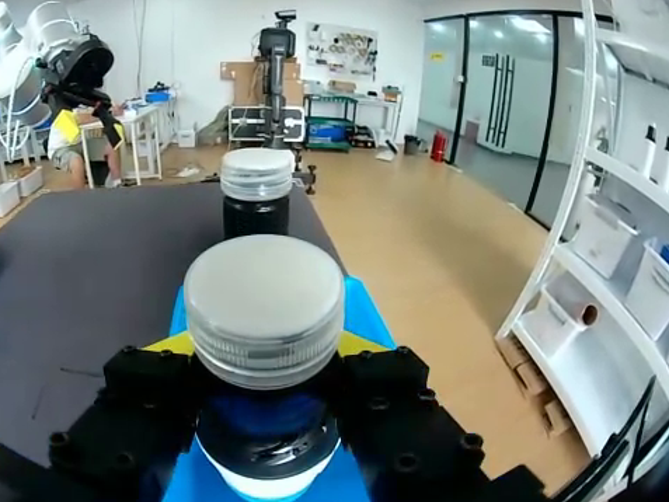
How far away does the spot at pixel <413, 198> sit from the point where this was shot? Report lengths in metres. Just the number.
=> 2.71
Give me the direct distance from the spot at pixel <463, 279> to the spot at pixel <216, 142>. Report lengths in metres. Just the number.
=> 3.35
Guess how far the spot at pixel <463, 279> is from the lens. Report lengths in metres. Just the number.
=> 1.76
